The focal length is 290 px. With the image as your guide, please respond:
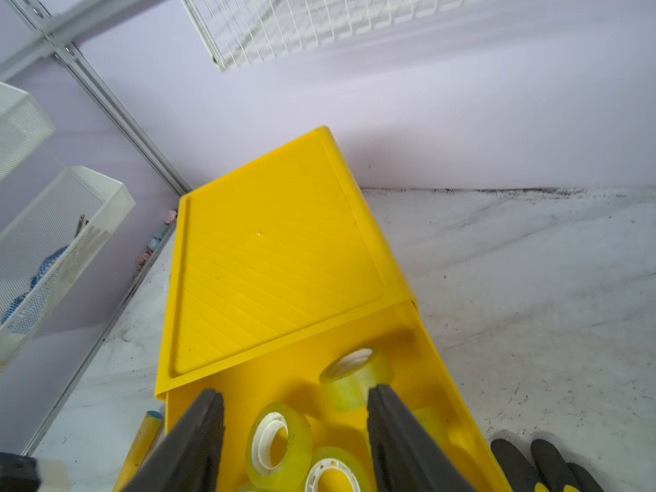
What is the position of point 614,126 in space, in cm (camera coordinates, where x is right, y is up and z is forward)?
(31.8, 12.6, 36.7)

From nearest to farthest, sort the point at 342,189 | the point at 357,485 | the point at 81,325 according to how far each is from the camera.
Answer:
1. the point at 357,485
2. the point at 342,189
3. the point at 81,325

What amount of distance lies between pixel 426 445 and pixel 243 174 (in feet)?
0.924

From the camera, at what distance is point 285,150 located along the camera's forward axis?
30.0 centimetres

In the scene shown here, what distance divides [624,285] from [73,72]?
906 millimetres

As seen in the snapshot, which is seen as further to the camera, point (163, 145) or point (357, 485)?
point (163, 145)

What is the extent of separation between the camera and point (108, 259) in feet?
2.008

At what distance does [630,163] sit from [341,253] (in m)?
0.407

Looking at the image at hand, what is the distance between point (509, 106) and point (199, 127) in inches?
20.35

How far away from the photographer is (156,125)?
1.950ft

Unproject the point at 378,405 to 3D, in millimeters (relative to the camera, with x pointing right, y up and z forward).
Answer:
(14, -43, 88)

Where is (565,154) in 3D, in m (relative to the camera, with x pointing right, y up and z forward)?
(0.296, 0.109, 0.406)

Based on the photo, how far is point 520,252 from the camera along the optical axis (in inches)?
16.38

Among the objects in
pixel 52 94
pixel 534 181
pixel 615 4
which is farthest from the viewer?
pixel 52 94

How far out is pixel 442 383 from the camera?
0.205m

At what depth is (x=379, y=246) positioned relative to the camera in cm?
20.5

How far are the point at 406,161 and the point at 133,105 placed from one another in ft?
1.857

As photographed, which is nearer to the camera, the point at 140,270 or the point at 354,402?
the point at 354,402

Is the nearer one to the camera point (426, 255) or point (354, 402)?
point (354, 402)

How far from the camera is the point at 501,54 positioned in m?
0.335

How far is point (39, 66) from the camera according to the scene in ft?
1.514

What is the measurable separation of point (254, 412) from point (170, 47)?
20.12 inches

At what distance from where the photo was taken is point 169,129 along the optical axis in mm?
593
